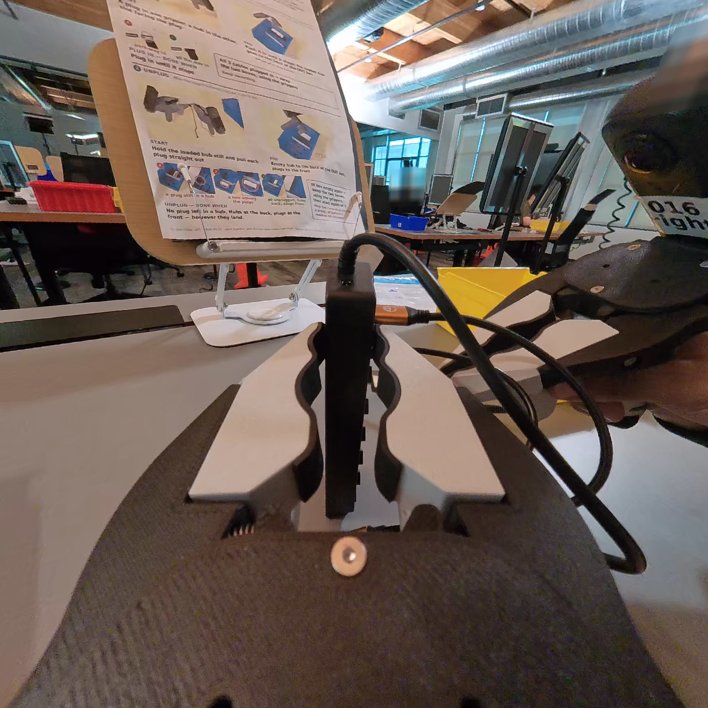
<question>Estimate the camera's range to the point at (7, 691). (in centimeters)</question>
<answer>13.1</answer>
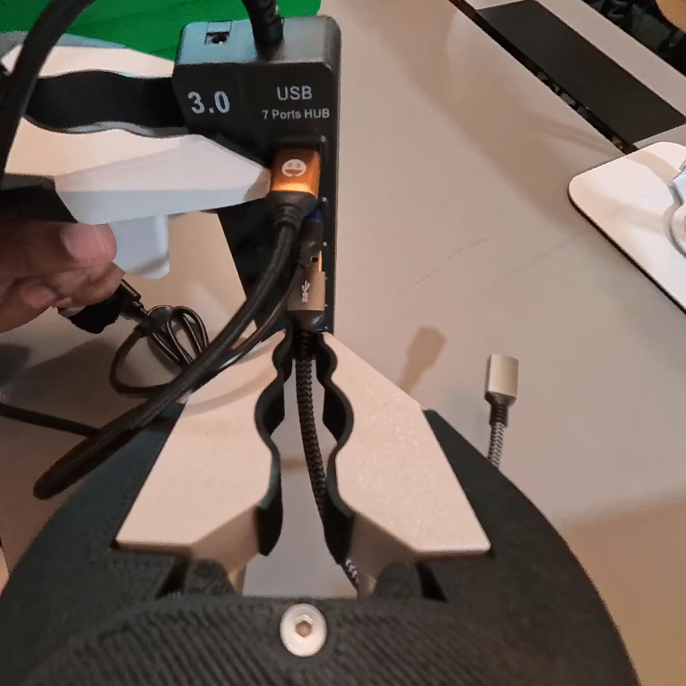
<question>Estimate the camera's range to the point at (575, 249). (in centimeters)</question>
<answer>34.4</answer>
